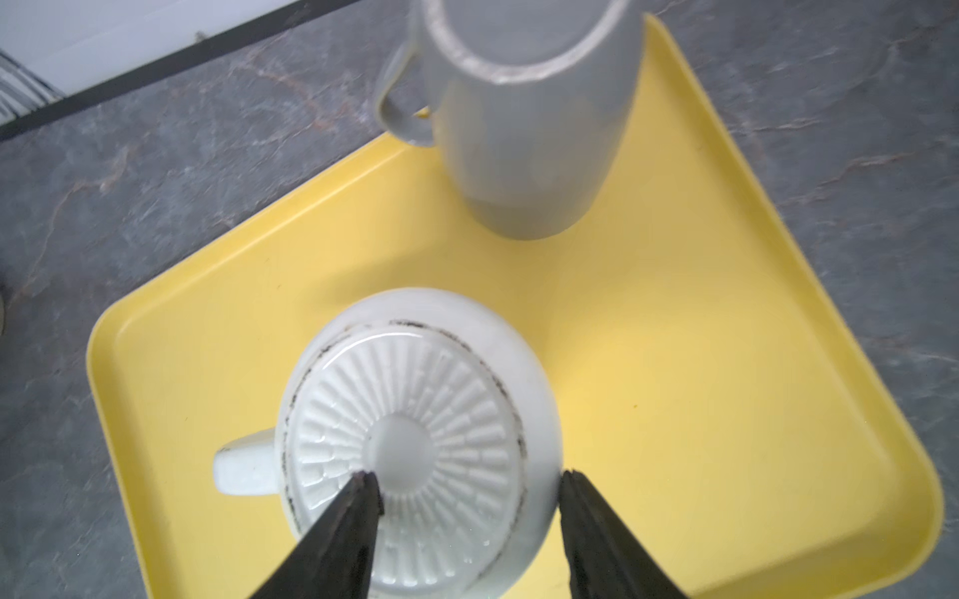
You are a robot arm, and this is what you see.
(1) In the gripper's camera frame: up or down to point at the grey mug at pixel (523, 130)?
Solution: Up
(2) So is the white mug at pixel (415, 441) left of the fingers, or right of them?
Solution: Left
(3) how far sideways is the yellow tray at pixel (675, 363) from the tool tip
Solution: Right 10.1 centimeters
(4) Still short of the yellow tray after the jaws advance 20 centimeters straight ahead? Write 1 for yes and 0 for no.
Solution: 0
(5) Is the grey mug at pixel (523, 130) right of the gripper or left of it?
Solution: Right
